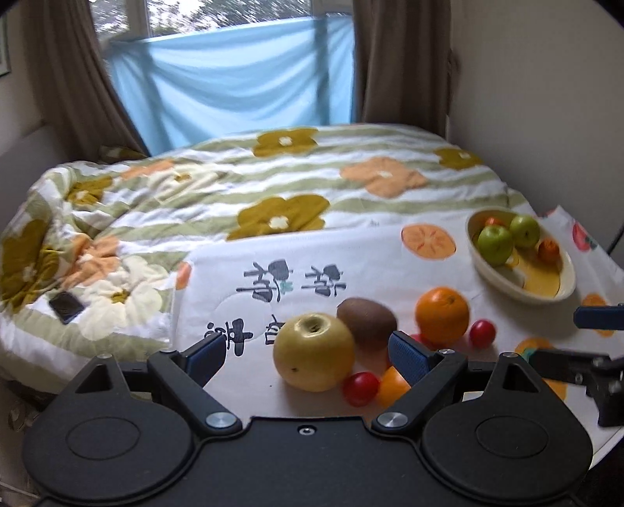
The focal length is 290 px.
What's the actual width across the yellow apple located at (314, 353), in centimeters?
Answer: 7.1
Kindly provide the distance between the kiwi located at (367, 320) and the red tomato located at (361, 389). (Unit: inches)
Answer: 2.7
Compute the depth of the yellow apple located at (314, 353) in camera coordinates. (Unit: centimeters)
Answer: 22.5
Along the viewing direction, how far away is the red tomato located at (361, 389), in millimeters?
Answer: 230
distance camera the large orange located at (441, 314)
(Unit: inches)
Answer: 10.1
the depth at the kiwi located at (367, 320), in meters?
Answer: 0.271
